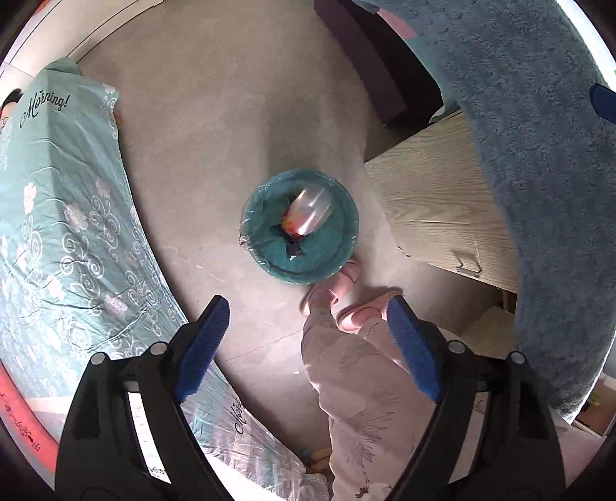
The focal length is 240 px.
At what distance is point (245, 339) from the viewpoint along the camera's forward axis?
2.396 feet

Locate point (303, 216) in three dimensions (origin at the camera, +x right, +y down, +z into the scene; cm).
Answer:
(-1.5, -6.3, 54.2)

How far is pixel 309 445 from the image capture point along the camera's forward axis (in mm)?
872

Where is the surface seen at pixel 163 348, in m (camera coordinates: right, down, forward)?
(-0.054, 0.039, 0.069)

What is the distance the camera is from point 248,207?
455mm

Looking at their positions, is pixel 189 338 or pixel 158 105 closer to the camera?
pixel 189 338

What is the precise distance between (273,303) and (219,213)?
1.076 feet

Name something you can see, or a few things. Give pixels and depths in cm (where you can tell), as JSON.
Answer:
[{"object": "red can", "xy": [309, 214]}, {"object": "round teal bin", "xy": [338, 247], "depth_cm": 53.4}, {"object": "teal flowered sheet", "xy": [58, 216]}, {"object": "fluffy blue blanket", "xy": [538, 154]}, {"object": "light wooden cabinet", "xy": [434, 208], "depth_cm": 44.8}]

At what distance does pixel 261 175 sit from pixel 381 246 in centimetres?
43.9

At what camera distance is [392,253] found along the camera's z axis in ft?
2.503

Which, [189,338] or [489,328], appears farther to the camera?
[489,328]

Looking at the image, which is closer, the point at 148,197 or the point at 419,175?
the point at 419,175

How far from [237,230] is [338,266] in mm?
347

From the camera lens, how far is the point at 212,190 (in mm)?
659

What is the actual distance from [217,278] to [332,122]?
608 mm

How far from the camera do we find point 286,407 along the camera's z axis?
80.1cm

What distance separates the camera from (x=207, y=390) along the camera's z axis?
0.495 m

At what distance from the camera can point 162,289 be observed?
548 millimetres
